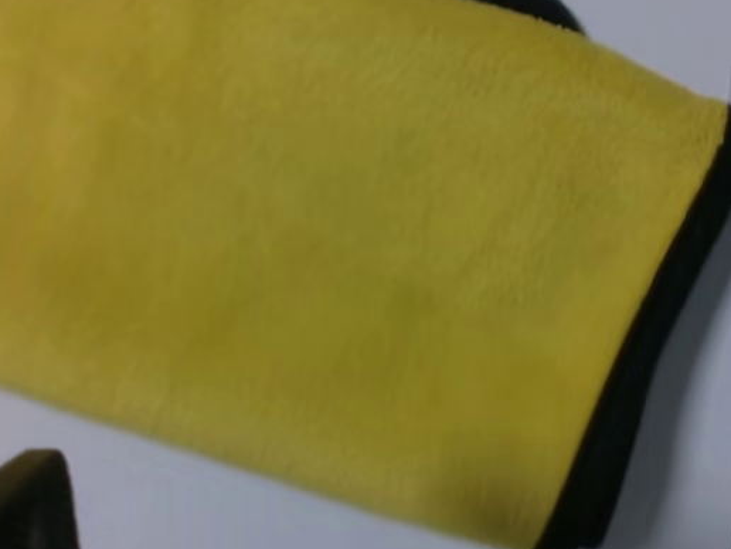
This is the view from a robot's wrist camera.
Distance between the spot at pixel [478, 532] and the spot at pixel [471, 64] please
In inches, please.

4.4 inches

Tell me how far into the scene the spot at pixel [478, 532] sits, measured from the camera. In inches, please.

8.2 inches

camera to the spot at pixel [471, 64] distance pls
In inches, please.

8.1 inches

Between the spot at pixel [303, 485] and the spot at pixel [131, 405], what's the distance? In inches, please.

1.9 inches

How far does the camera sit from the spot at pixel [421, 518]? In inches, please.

8.3 inches

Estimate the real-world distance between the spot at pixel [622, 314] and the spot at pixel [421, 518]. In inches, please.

2.7 inches

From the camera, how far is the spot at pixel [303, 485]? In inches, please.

8.6 inches

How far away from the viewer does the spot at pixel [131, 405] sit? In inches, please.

8.7 inches

